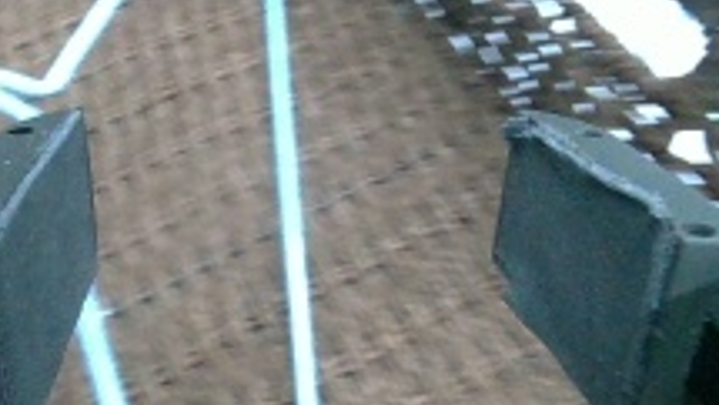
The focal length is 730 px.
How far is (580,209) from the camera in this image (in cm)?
9.9

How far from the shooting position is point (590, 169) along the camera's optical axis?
97 millimetres

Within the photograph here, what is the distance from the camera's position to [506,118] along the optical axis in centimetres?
30.0

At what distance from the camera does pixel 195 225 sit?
25.4 centimetres

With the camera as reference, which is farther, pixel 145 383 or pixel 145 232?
pixel 145 232

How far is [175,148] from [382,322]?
101 mm

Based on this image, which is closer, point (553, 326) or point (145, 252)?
point (553, 326)

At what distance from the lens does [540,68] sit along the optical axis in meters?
0.27

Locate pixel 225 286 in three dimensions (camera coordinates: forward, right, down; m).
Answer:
(0.245, -0.046, 0.029)

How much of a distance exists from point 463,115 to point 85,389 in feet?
0.58

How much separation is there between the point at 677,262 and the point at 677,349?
1.1 centimetres

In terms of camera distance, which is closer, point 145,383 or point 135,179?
point 145,383

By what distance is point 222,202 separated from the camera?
261 millimetres

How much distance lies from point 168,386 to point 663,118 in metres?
0.18

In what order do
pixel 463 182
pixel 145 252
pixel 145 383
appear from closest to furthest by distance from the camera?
pixel 145 383
pixel 145 252
pixel 463 182

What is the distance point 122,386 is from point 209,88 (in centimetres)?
12.3

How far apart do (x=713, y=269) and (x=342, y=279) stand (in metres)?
0.18

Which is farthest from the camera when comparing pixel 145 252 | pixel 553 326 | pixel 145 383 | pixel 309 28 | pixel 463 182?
pixel 309 28

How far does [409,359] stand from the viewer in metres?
0.24

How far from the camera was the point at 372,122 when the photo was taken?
29.0 cm

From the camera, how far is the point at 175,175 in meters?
0.26

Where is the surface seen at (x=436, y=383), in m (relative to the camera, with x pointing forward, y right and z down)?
(0.240, 0.024, 0.059)

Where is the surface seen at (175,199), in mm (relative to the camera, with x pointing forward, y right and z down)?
(258, -67, -1)
